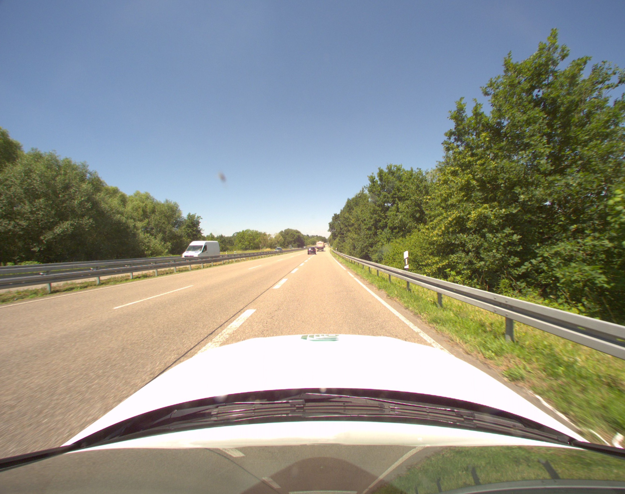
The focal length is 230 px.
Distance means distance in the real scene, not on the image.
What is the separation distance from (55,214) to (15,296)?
23.5 metres

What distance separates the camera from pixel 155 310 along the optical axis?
5810 millimetres

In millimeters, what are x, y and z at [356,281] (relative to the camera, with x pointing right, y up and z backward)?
(1778, -1594, -10619)

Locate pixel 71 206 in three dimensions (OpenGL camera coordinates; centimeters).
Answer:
(-2610, 406, -2482)

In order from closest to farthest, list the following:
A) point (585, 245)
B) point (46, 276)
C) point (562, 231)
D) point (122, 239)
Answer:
point (585, 245) < point (562, 231) < point (46, 276) < point (122, 239)

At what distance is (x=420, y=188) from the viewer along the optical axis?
16366 mm

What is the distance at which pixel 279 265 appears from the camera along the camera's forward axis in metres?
20.7

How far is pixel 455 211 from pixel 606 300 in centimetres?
428

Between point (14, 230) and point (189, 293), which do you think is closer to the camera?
point (189, 293)

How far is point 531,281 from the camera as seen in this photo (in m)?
7.11

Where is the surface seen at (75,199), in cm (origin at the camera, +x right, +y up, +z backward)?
(-2676, 500, -2587)

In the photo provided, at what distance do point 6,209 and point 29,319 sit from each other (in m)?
28.0

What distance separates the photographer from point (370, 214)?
22665mm

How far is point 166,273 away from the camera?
54.3 feet

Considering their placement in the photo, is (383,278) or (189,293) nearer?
(189,293)

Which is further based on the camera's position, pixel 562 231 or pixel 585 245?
pixel 562 231

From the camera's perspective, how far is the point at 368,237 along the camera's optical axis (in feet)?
72.5

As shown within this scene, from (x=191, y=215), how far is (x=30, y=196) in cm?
3753

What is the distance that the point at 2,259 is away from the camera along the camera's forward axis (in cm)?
2567

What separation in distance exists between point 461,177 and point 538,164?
1.98m

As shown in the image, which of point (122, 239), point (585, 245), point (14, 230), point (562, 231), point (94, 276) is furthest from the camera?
point (122, 239)

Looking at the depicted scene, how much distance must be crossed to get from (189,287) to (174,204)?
49.1 metres

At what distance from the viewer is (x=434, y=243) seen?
9547 mm
